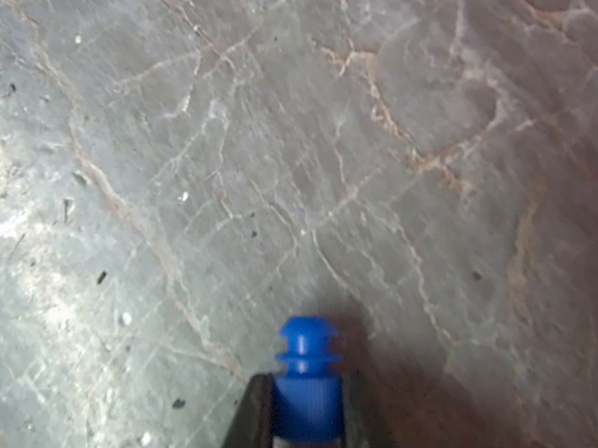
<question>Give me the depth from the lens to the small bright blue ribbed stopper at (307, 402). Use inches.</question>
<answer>3.7 in</answer>
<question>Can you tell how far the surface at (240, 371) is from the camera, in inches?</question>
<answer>4.4 in</answer>
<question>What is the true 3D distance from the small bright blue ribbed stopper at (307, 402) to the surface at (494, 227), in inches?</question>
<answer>2.3 in</answer>
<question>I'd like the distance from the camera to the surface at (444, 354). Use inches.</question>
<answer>4.4 in</answer>
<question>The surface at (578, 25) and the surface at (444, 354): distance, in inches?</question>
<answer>3.3 in</answer>
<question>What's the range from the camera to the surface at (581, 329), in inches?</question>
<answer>4.4 in</answer>
